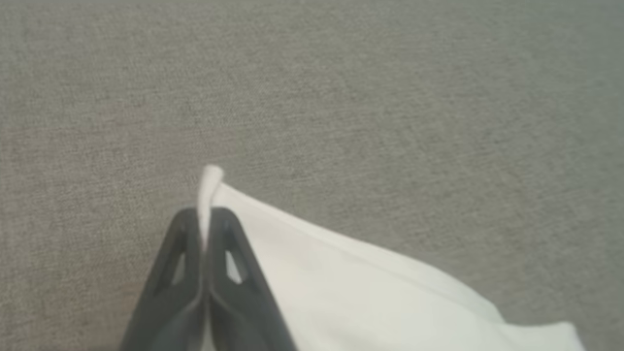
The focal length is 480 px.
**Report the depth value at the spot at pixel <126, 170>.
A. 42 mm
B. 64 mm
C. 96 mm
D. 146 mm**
D

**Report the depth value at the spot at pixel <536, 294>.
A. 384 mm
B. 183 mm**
B

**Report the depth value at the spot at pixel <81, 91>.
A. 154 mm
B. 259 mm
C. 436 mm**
A

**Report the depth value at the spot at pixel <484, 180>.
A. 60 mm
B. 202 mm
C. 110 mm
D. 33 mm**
B

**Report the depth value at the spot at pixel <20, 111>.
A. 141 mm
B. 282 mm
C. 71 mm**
A

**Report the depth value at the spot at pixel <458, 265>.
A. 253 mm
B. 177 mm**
B

